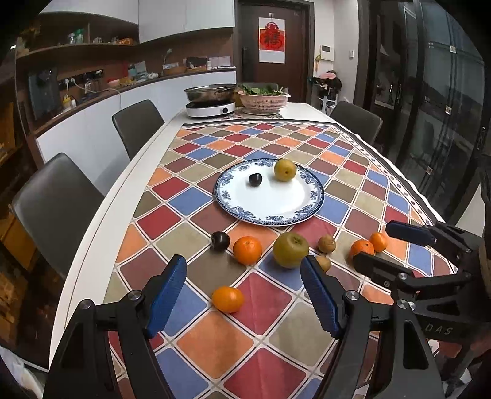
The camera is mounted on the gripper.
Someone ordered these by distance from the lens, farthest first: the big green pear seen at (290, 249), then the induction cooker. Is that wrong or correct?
wrong
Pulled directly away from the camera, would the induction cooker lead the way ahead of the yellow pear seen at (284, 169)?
yes
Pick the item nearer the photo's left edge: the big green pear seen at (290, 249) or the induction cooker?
the induction cooker
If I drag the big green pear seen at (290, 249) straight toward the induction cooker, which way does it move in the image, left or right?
left
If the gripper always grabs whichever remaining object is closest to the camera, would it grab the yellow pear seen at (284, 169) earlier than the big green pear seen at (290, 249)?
no
